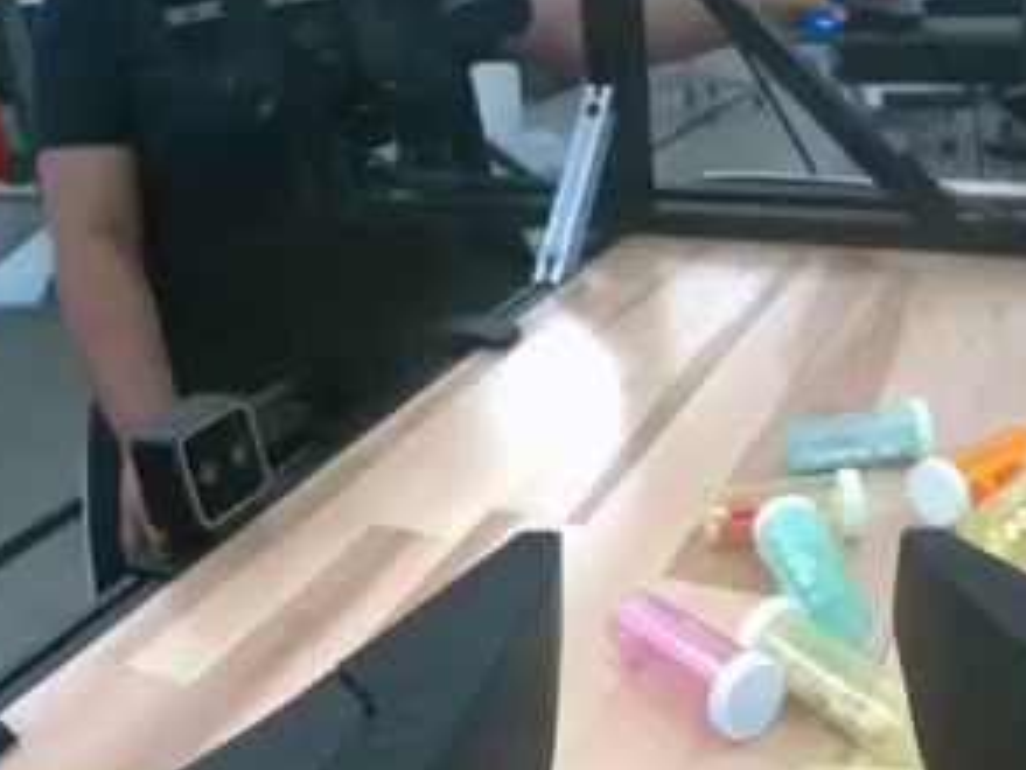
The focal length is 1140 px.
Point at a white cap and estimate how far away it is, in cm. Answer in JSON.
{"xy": [747, 684], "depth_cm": 34.2}
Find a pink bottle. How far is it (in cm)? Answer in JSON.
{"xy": [670, 649], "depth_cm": 36.9}
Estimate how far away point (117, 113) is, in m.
0.891
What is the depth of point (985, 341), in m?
0.608
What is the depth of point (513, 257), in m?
0.868
